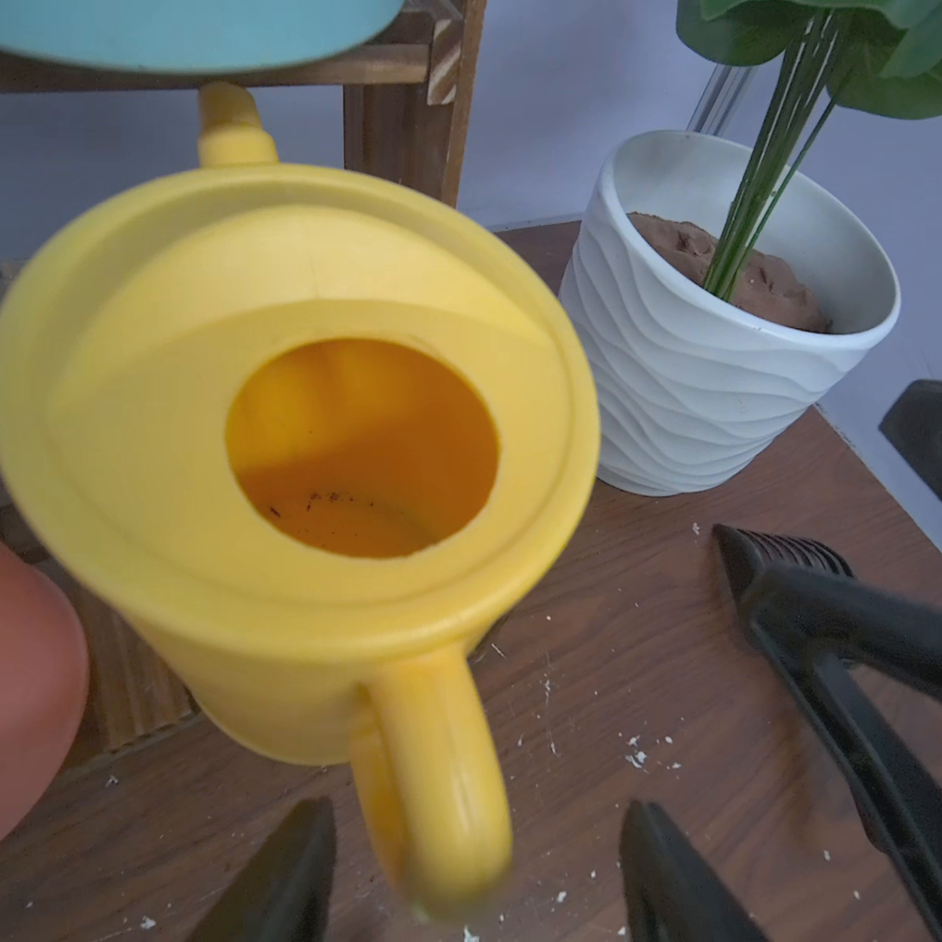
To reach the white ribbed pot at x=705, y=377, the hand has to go right.
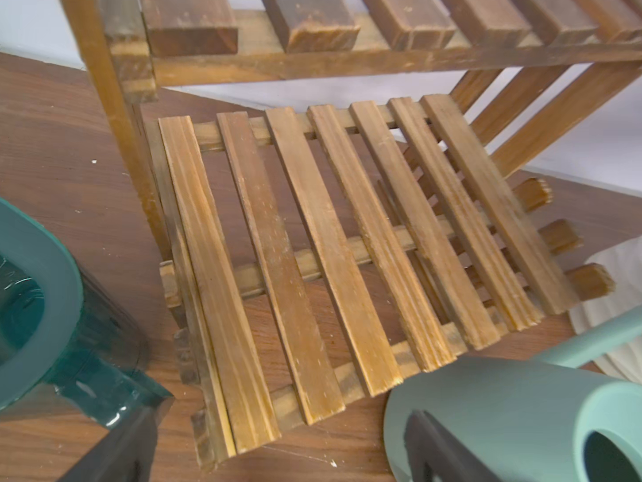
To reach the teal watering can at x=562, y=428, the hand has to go right.
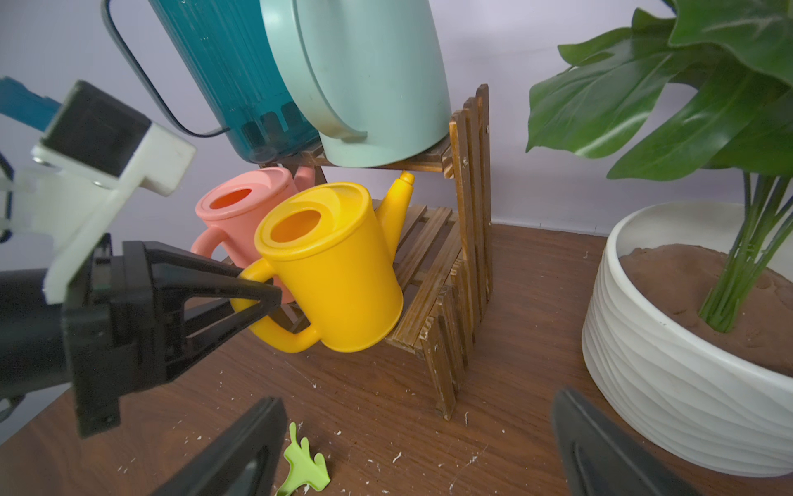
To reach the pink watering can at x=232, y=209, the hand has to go left.
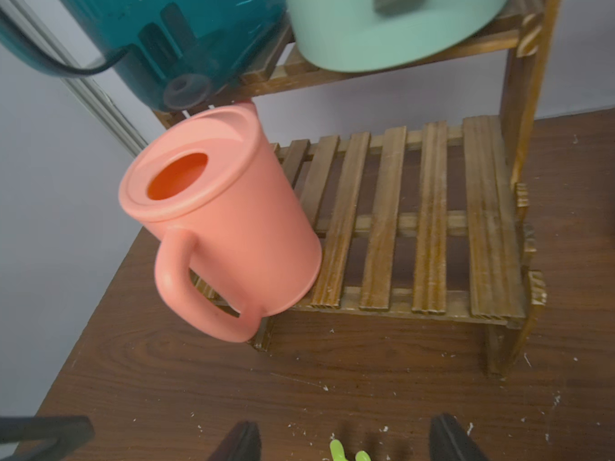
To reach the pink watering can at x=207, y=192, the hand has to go left.
